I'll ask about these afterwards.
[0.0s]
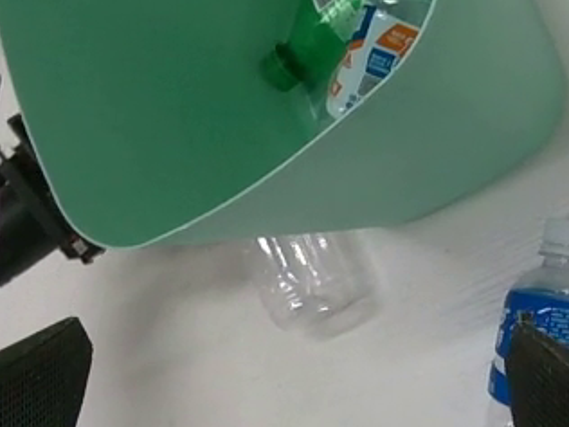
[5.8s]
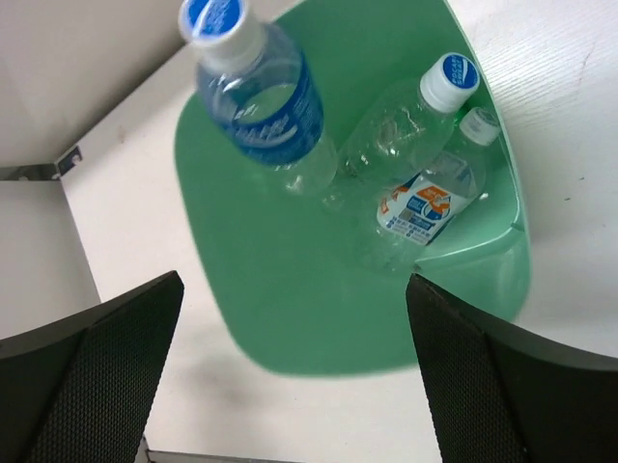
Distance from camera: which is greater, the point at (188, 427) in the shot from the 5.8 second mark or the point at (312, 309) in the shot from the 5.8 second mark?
The point at (188, 427) in the shot from the 5.8 second mark
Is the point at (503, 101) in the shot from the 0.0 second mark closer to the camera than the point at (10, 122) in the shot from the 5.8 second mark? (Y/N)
Y
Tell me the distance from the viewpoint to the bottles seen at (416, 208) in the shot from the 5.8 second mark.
349 millimeters
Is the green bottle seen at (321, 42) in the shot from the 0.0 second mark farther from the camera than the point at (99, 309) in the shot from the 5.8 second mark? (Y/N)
Y
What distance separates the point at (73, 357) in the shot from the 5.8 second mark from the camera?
82 millimeters
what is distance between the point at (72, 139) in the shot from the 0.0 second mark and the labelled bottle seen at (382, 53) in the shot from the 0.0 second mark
181 millimeters
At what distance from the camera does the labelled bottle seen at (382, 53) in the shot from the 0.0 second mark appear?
411 millimeters
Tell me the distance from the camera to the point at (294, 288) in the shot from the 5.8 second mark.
332 millimeters
